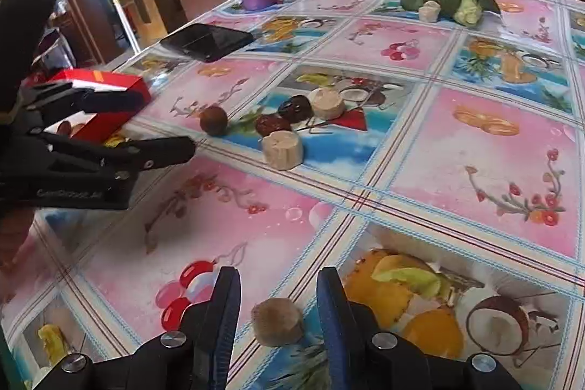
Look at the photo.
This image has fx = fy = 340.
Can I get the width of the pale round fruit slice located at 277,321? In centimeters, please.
2.3 cm
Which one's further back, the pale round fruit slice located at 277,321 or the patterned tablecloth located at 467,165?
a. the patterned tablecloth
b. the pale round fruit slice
a
